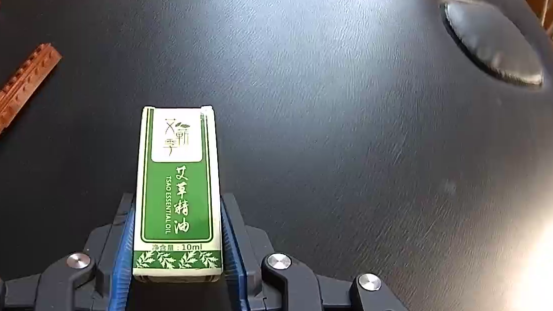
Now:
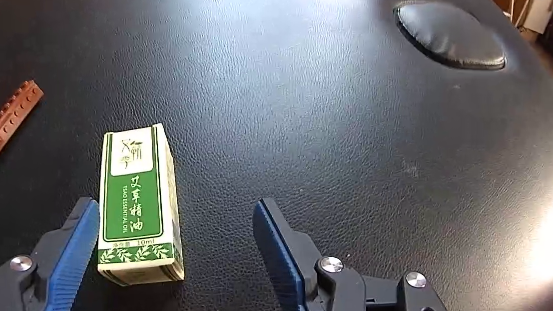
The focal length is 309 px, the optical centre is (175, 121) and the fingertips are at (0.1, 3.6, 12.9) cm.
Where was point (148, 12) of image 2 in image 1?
out of view
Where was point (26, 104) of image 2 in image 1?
[41, 69]
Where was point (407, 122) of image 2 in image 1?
[449, 133]
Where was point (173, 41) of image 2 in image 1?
[204, 12]
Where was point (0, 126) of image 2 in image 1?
[12, 94]
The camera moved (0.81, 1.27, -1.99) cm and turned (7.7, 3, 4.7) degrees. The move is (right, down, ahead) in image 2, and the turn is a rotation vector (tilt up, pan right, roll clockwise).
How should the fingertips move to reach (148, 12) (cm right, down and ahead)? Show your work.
In image 1: out of view, so can't triangulate
Estimated depth ≈ 28.8 cm
Right of the camera ≈ -2.7 cm
Down from the camera ≈ -10.7 cm
From the fingertips = (right, down, depth) - fingertips = (-2.7, -10.7, 28.8) - (0.1, 3.6, 12.9) = (-2.8, -14.3, 15.9) cm
Between the fingers? no
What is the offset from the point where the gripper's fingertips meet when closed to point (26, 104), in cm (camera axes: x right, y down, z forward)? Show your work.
In image 1: (41, 69)
Lens distortion: significant, but it mostly cancels in the depth
Without the rotation = (41, 69) rotated by (-7.7, -3, -4.7) degrees = (21, 122)
Parallax in y = 122 - 104 = 18 px
Pixels from centre = 122 - 121 = 1 px
Depth = (focal length * move down - pixels from centre * move ahead) / parallax = (309 * 1.27 - 1 * (-1.99)) / 18 = (392.43 - (-1.99)) / 18 = 394.42 / 18 = 21.9 cm
Right of the camera ≈ -11.5 cm
Down from the camera ≈ -1.3 cm
From the fingertips = (right, down, depth) - fingertips = (-11.5, -1.3, 21.9) - (0.1, 3.6, 12.9) = (-11.6, -4.9, 9.0) cm
Between the fingers? no
